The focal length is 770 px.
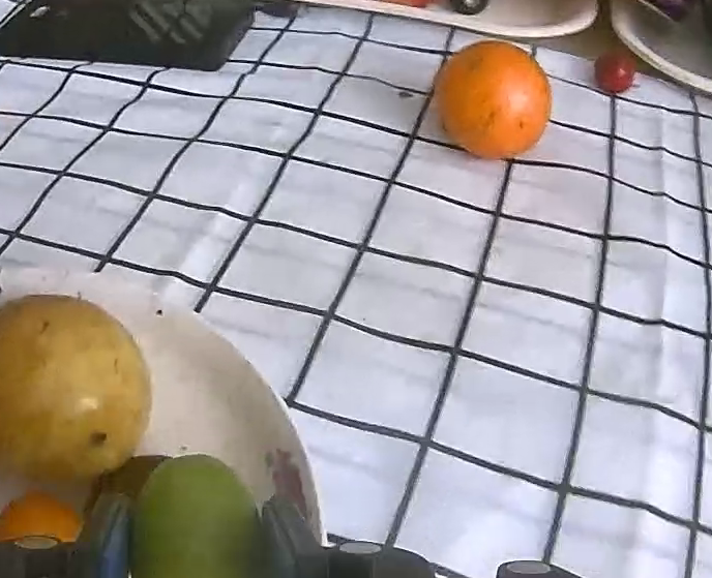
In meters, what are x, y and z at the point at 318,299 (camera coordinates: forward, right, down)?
(0.285, -0.014, 0.004)

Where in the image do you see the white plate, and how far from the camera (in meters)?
(207,353), 0.229 meters

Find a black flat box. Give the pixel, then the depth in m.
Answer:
[129, 27], 0.411 m

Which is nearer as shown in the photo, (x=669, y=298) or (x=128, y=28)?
(x=669, y=298)

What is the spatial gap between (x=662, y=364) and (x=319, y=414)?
12.8cm

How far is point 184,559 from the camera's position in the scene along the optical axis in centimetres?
12.3

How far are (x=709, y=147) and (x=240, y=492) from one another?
1.069 ft

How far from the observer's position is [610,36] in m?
0.429

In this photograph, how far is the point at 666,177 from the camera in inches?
13.59

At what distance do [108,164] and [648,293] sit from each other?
239 mm

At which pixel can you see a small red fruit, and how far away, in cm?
[613,70], 38.4 cm

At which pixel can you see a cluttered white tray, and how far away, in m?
(538, 17), 0.432 m

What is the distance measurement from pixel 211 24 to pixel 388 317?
0.228m

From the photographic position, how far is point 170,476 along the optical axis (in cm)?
13.5

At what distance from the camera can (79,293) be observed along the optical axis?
0.245m

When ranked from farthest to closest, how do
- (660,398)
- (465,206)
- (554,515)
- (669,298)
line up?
(465,206)
(669,298)
(660,398)
(554,515)

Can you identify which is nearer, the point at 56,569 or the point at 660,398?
the point at 56,569

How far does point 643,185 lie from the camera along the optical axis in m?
0.339

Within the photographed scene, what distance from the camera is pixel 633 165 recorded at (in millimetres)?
349

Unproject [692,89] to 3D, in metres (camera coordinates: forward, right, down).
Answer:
(0.398, 0.193, -0.111)

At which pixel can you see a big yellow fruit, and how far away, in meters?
(57, 389), 0.187 meters

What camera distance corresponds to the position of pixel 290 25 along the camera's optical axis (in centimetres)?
43.1
